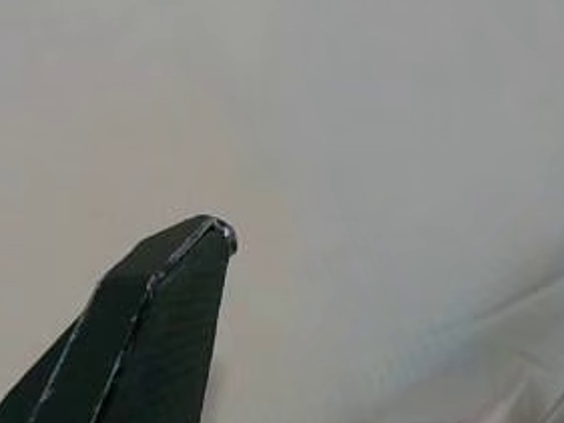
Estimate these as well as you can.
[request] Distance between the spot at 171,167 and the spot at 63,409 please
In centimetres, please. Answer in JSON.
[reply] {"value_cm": 12.3}
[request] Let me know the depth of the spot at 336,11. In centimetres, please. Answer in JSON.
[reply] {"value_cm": 21.8}
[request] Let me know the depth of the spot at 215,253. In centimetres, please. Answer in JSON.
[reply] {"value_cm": 10.9}
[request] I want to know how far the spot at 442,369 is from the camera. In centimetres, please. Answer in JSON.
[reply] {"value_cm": 17.3}
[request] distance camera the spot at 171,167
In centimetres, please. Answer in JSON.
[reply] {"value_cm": 19.5}
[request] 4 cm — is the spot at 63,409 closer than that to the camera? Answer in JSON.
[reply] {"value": false}
